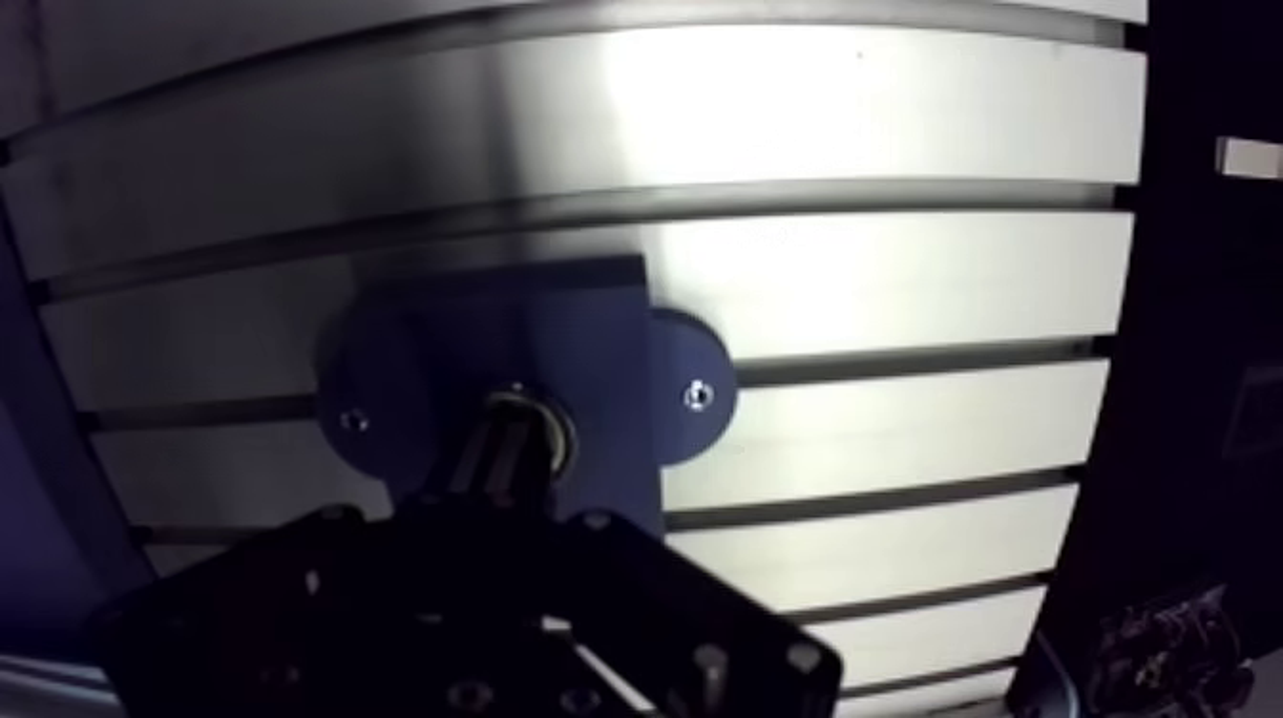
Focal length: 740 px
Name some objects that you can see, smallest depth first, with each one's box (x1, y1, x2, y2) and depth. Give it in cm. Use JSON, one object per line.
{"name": "white rectangular block", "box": [13, 25, 1146, 279], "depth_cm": 17.1}
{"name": "blue mounting block", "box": [317, 256, 737, 535], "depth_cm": 17.4}
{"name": "white rectangular block", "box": [42, 212, 1132, 411], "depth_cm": 19.3}
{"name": "white rectangular block", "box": [664, 361, 1107, 510], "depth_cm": 21.5}
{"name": "white rectangular block", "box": [668, 485, 1077, 611], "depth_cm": 23.7}
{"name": "white rectangular block", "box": [808, 588, 1044, 687], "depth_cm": 25.9}

